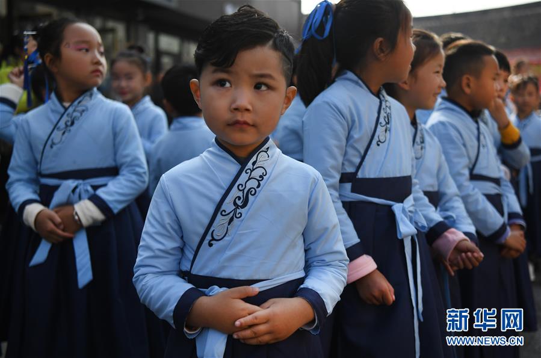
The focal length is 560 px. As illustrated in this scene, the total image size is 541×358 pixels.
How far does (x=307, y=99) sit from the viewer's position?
2348mm

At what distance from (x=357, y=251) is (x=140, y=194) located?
1.39 m

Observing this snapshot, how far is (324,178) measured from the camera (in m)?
1.97

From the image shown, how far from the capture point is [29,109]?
331 centimetres

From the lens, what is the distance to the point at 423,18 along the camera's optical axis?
1742 cm

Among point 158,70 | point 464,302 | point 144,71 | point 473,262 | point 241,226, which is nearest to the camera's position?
point 241,226

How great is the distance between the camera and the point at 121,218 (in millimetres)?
2725

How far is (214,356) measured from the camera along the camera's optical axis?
137 cm

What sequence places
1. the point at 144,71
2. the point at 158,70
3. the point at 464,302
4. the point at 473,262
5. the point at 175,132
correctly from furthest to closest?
the point at 158,70 > the point at 144,71 > the point at 175,132 > the point at 464,302 > the point at 473,262

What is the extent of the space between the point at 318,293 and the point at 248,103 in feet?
1.72

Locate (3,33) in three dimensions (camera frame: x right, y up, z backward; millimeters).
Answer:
(-4084, 2217, -8523)

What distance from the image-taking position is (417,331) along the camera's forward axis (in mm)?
2047

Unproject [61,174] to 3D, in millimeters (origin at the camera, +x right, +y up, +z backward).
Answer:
(-982, 23, -2615)

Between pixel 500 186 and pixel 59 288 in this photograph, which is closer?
pixel 59 288

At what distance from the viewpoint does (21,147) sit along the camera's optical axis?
2.67m

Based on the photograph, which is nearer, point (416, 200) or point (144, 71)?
point (416, 200)

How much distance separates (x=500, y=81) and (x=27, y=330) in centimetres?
314

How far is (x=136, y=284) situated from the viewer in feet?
4.85

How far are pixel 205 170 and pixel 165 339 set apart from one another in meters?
1.55

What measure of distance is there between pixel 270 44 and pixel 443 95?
8.13ft

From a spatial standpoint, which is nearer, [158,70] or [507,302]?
[507,302]

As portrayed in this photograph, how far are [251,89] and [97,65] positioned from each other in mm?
1547

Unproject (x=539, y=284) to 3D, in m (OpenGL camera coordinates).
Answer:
(2.62, -1.03, -5.43)
